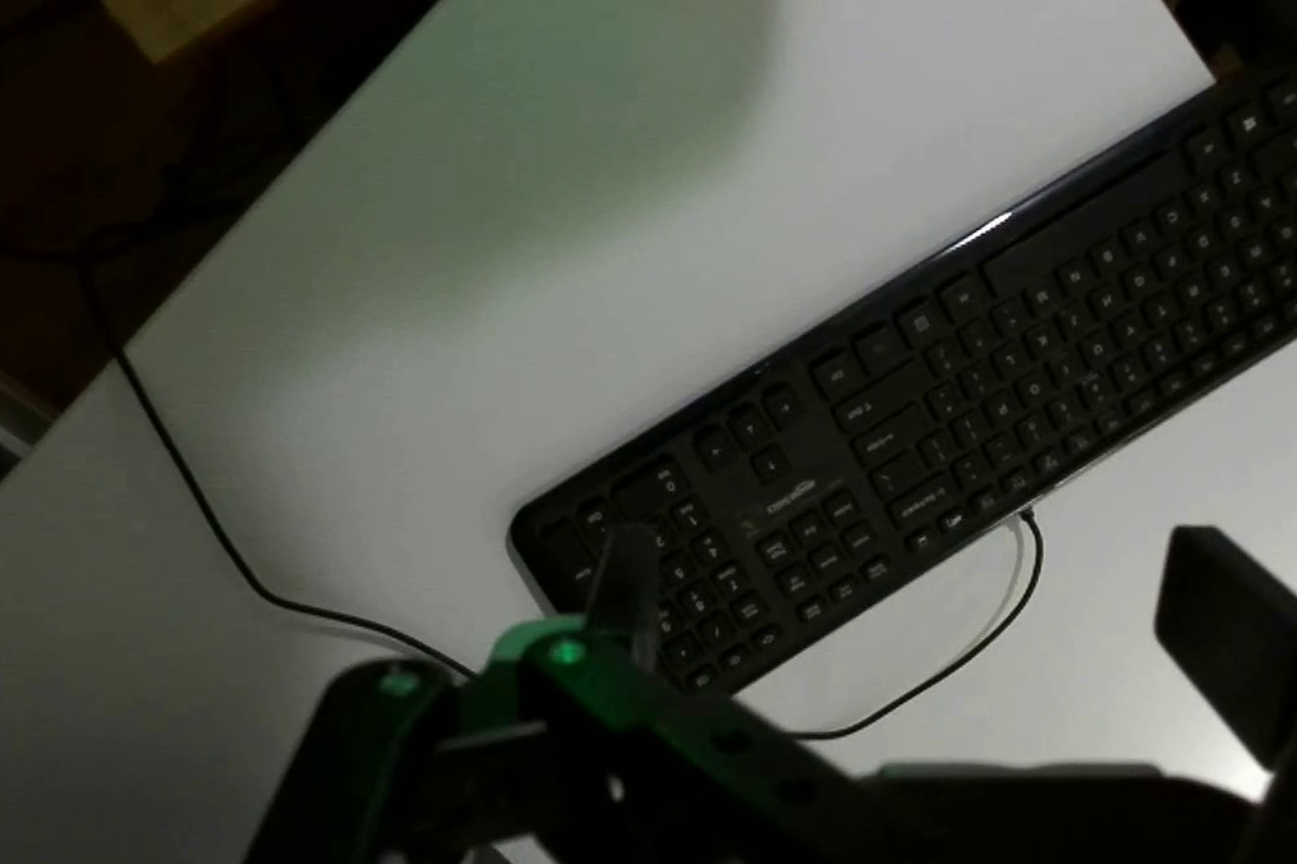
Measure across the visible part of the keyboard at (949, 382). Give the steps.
Actual size ≈ 13.5 cm
Endpoints: (888, 283), (1026, 506)
Size in pixels = √((1026 − 888)² + (506 − 283)²) = 262 px
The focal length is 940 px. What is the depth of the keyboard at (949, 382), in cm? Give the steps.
Distance from the camera = focal length × actual size ÷ size in pixels = 940 × 13.5 ÷ 262 = 48.4 cm
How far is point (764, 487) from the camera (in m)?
0.449
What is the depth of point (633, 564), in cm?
14.1
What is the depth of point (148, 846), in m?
0.451
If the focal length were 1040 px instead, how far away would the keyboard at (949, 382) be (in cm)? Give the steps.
Distance from the camera = focal length × actual size ÷ size in pixels = 1040 × 13.5 ÷ 262 = 53.6 cm
